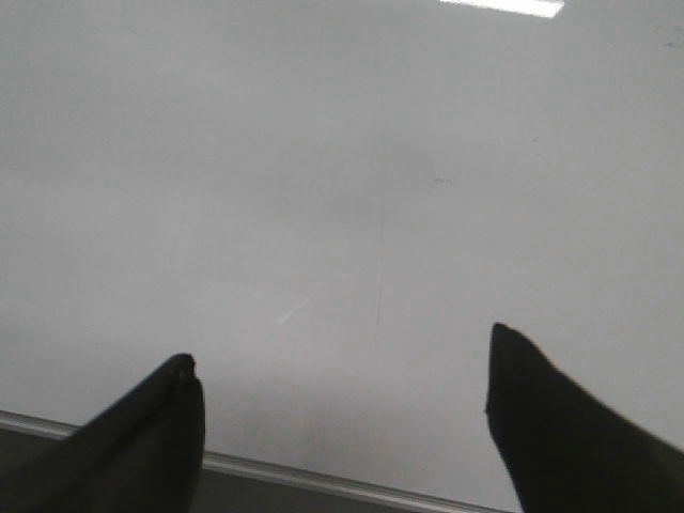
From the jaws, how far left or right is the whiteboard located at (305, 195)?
0.024 m left
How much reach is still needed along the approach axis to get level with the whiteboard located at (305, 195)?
0.201 m
